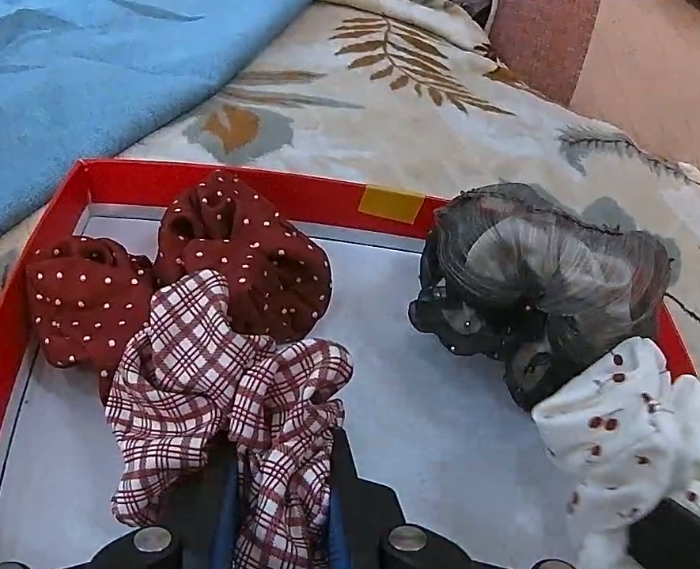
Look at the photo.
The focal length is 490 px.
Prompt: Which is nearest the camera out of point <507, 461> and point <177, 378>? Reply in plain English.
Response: The nearer one is point <177, 378>.

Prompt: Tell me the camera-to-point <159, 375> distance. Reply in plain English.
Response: It's roughly 10.1 cm from the lens.

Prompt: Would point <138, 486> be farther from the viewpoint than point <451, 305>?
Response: No

